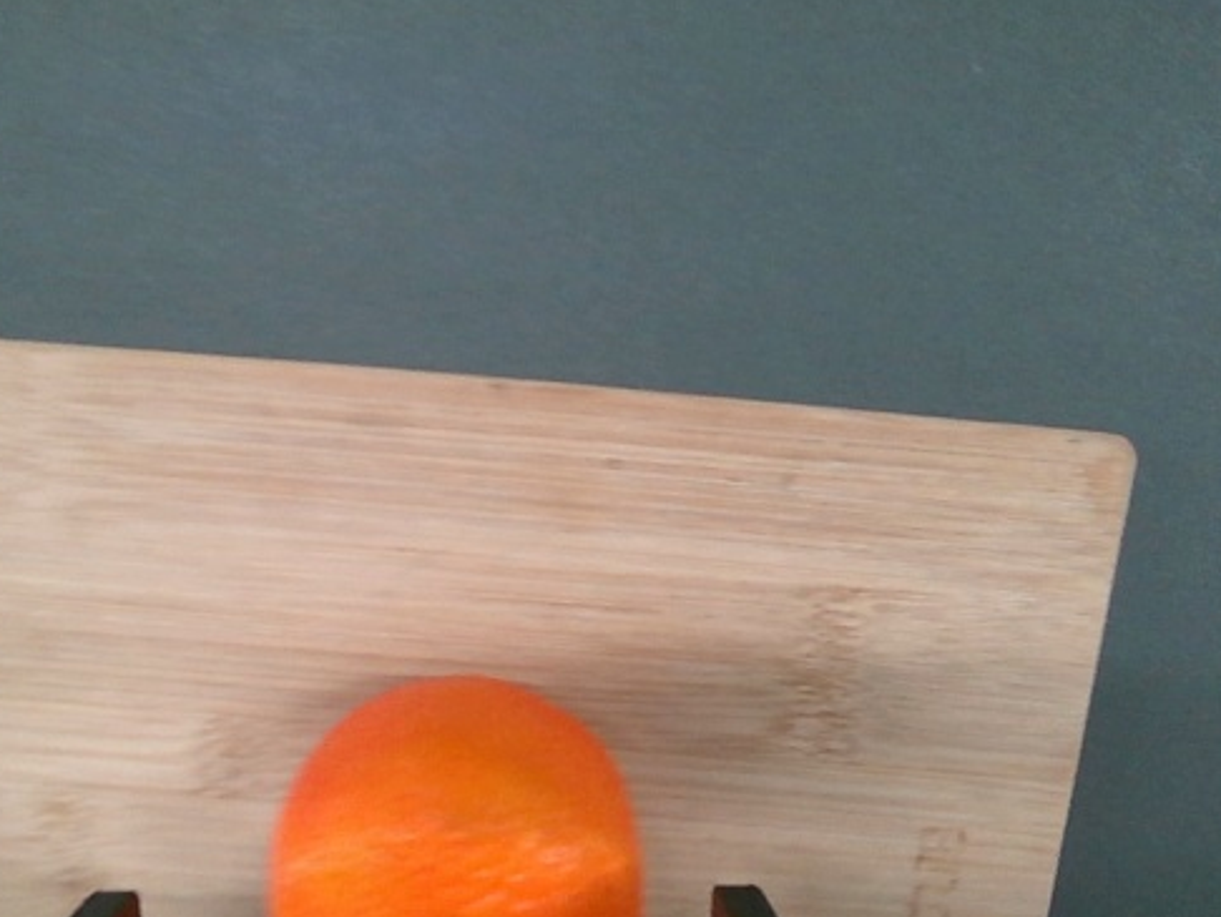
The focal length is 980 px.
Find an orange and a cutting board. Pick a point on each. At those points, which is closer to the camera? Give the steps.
Orange: pixel (453, 880), depth ~ 14.8 cm
Cutting board: pixel (36, 609), depth ~ 20.1 cm
Compare the depths: 14.8 < 20.1
Closer: orange
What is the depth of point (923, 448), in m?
0.194
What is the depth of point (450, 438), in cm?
19.5
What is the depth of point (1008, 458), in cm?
19.4
